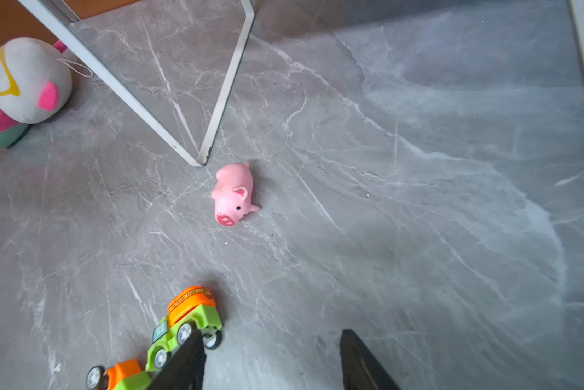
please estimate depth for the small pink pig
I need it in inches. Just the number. 6.9
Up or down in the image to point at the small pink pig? up
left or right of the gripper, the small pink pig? left
